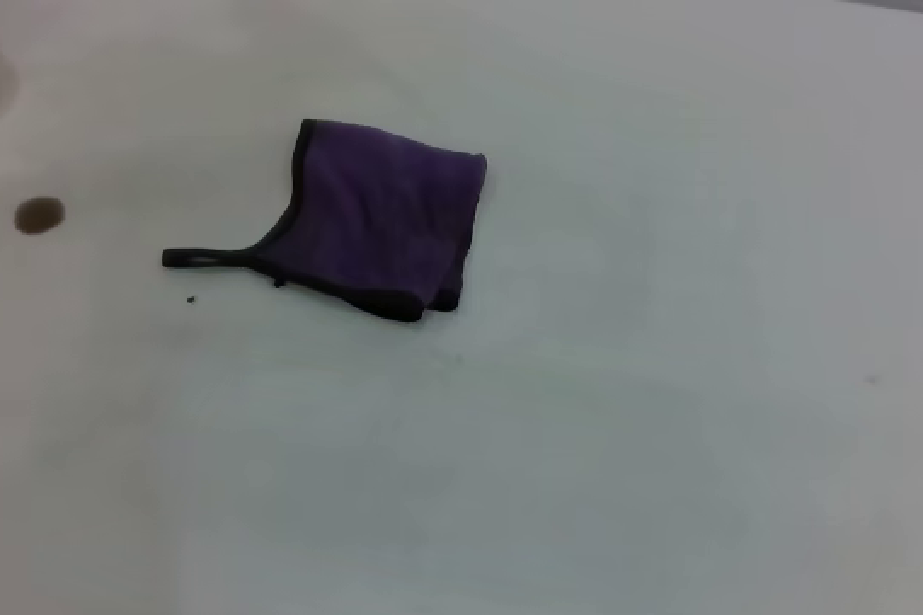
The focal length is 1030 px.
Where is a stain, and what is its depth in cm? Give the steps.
Pixel: (38, 215)
Endpoints: (14, 215), (63, 215)
Apparent size = 63 − 14 = 49 px
Physical size ≈ 2.8 cm
Distance = focal length × physical size / apparent size = 1030 × 2.8 / 49 = 58.9 cm
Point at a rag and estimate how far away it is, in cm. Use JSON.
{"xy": [382, 212], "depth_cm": 59.6}
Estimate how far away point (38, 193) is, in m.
0.60
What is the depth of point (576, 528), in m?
0.51
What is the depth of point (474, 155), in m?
0.62
